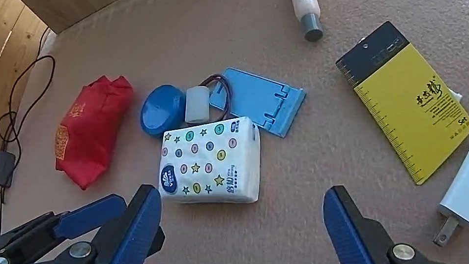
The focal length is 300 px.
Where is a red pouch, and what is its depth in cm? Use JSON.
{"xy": [92, 130], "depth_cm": 27.4}
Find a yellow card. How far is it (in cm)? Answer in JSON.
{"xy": [407, 105], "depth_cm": 16.6}
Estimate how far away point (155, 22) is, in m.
0.355
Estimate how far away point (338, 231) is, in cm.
9.8
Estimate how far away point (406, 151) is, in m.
0.162
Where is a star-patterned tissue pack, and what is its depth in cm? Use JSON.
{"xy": [213, 161], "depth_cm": 19.8}
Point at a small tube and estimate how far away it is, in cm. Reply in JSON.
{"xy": [305, 2], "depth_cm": 22.4}
